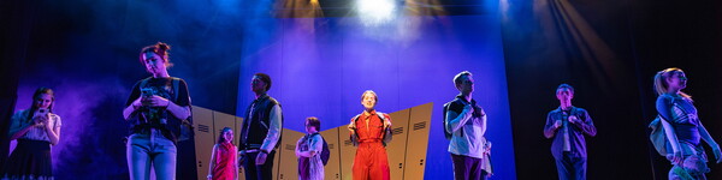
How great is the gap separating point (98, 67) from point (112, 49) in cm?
26

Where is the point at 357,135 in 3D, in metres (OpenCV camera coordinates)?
(-0.03, 0.46, 4.93)

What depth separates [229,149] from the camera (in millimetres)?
6250

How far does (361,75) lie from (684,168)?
5.35 meters

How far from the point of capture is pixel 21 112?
14.2 ft

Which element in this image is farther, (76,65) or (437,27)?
(437,27)

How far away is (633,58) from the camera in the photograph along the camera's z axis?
19.7 ft

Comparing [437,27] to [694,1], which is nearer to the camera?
[694,1]

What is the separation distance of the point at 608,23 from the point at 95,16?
6.40 m

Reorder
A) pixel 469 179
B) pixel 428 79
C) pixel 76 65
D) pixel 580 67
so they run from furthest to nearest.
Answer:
pixel 428 79 → pixel 580 67 → pixel 76 65 → pixel 469 179

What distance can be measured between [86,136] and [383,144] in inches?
118

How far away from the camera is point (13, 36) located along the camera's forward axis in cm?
235

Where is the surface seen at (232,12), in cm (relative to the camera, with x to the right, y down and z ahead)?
(-220, -133, 826)

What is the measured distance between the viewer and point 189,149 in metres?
6.92

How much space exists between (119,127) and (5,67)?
2.96 m

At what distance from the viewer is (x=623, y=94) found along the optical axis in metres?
6.34

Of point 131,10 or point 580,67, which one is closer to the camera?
point 131,10

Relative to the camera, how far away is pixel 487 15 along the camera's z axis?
27.7 feet

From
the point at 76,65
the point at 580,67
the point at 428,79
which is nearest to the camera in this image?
the point at 76,65

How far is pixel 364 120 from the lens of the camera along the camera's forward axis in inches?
193

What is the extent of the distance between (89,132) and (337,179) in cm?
362

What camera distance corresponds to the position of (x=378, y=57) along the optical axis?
8.39m

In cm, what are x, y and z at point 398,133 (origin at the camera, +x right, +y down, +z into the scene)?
(57, 66, 723)
